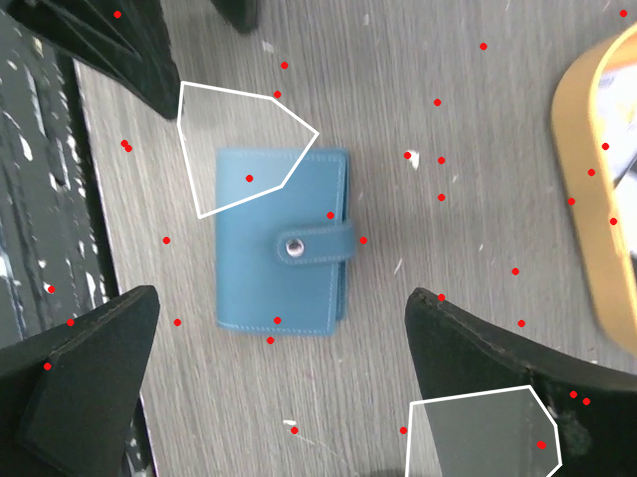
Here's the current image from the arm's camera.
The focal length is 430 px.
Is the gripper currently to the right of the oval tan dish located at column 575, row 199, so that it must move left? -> no
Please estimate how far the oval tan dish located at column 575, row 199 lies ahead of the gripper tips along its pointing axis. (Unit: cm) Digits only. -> 8.7
